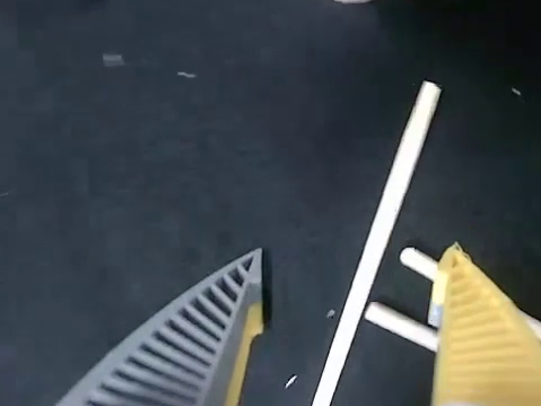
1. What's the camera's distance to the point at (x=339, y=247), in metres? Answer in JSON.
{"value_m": 0.175}
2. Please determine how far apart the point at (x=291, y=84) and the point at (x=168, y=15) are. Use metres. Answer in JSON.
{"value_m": 0.045}
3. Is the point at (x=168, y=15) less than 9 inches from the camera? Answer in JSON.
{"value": true}
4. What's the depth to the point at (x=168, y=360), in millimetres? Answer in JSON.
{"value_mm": 94}
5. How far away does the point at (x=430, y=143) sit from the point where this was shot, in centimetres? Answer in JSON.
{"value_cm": 16.3}
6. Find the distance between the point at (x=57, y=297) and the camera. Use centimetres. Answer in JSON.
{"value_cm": 19.3}
